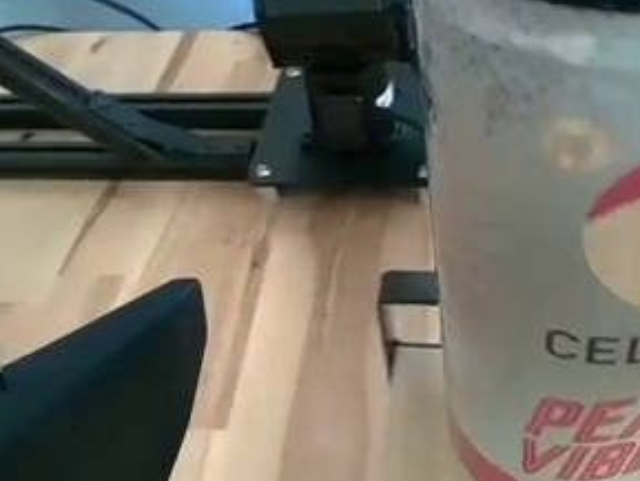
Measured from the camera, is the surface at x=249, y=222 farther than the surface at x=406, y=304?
Yep.
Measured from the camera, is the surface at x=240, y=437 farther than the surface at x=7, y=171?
Nope.
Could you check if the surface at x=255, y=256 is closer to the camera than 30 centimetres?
Nope.
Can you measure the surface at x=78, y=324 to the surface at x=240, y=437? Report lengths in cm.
13.0
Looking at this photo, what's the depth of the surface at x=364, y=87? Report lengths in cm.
43.5
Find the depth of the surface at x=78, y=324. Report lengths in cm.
44.7
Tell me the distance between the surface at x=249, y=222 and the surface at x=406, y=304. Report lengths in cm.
28.2
